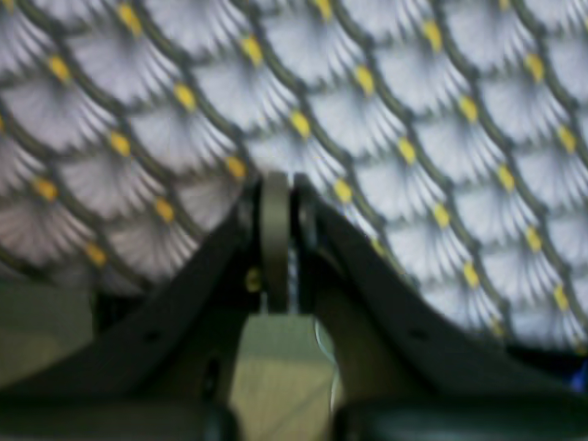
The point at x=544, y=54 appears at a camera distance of 5 inches.
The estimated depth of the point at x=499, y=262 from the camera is 5 inches.
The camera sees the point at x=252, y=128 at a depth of 5 inches.
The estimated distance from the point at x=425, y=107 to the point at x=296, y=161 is 2 inches.
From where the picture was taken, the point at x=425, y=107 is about 5 inches away.
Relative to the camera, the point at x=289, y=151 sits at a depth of 5 inches.
